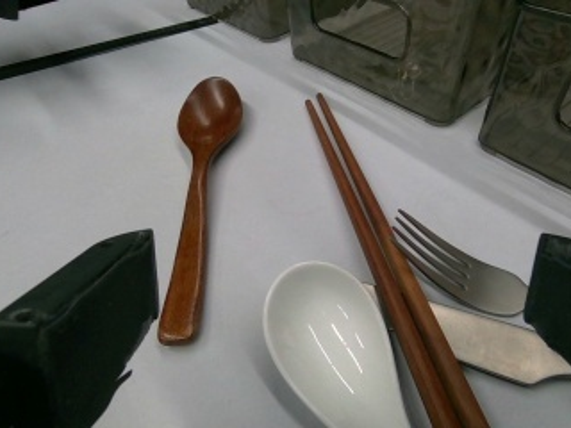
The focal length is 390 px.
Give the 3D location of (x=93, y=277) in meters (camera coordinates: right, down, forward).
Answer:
(-0.031, 0.010, 0.065)

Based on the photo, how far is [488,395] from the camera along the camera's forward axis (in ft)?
0.425

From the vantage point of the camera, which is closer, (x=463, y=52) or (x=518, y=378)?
(x=518, y=378)

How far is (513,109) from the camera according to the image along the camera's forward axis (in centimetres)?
18.7

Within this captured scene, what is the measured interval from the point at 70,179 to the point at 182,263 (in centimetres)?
11.4

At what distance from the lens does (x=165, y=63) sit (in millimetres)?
334

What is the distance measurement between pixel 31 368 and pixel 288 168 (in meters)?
0.179

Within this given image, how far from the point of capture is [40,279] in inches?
7.48

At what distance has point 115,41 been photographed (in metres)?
0.377

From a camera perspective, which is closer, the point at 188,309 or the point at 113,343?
the point at 113,343

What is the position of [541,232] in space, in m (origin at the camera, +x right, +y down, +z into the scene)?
(0.118, 0.009, 0.172)

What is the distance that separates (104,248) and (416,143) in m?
0.191

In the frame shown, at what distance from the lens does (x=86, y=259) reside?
0.234ft

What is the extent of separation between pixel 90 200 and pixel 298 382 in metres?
0.163

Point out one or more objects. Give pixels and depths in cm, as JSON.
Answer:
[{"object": "white ceramic spoon", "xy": [329, 343], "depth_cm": 13.4}, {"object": "wooden spoon", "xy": [198, 161], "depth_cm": 21.8}, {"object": "metal fork", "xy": [459, 268], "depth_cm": 16.3}]

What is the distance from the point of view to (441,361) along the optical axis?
127mm

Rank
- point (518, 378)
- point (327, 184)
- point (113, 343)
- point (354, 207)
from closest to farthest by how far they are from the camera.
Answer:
point (113, 343) → point (518, 378) → point (354, 207) → point (327, 184)

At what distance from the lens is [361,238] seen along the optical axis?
0.175 meters
